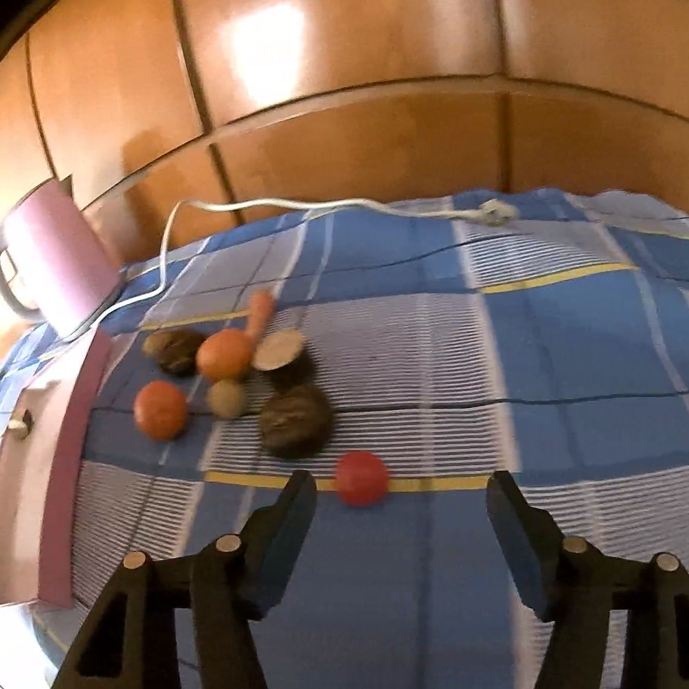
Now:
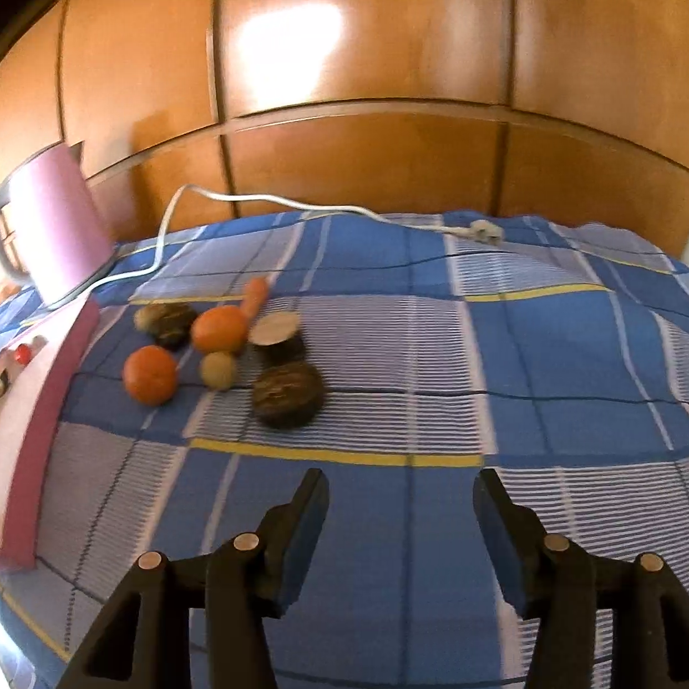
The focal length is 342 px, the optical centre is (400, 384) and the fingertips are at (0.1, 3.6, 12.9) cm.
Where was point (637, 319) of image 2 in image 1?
[666, 298]
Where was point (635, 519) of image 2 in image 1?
[667, 534]
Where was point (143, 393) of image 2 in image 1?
[154, 432]
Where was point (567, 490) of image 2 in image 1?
[595, 506]
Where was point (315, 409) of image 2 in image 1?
[326, 434]
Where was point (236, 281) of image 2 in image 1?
[242, 295]
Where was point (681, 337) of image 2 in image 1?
out of view
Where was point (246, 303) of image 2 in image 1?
[252, 318]
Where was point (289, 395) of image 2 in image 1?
[295, 425]
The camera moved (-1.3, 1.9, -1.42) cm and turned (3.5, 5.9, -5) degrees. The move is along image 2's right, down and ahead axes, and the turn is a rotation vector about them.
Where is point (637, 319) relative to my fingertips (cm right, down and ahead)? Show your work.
Same point in image 1: (666, 298)
Lens distortion: large, but it mostly cancels out here
Without the rotation = (666, 298) rotated by (-3.5, -5.9, 5) degrees = (616, 345)
Disparity in y = 345 - 319 = 26 px
Pixels from centre = 345 - 384 = -39 px
Depth = (focal length * move down - pixels from centre * move ahead) / disparity = (342 * 1.9 - (-39) * (-1.42)) / 26 = (649.8 - 55.38) / 26 = 594.42 / 26 = 22.9 cm
Right of the camera ≈ 19.6 cm
Down from the camera ≈ -5.4 cm
From the fingertips = (right, down, depth) - fingertips = (19.6, -5.4, 22.9) - (0.1, 3.6, 12.9) = (19.5, -9.0, 10.0) cm
Would closing now pinch that exact spot? no
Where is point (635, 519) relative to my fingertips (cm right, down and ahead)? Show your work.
Same point in image 1: (667, 534)
Lens distortion: too large to triangulate
Depth ≈ 13.7 cm
Right of the camera ≈ 12.3 cm
Down from the camera ≈ 7.0 cm
From the fingertips = (right, down, depth) - fingertips = (12.3, 7.0, 13.7) - (0.1, 3.6, 12.9) = (12.2, 3.4, 0.8) cm
Would closing now pinch that exact spot? no
